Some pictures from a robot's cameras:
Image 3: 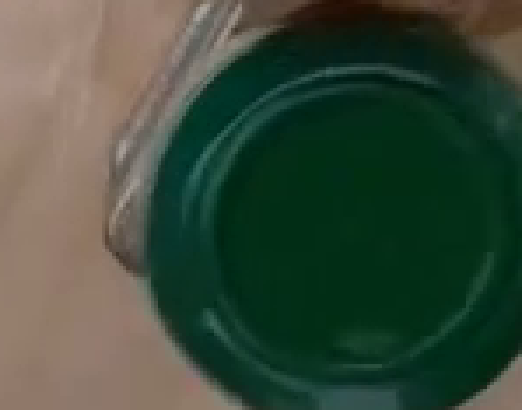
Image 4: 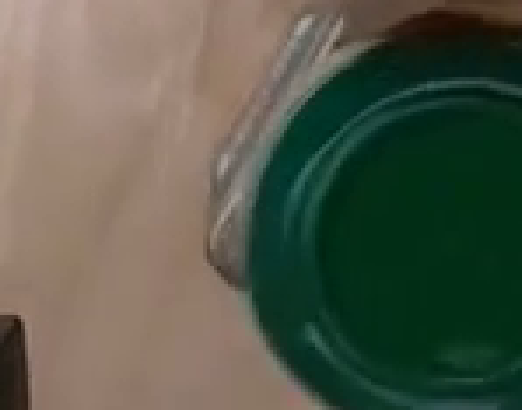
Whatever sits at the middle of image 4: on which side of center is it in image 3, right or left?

left

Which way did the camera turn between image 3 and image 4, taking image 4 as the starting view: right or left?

right

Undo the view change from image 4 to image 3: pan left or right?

left

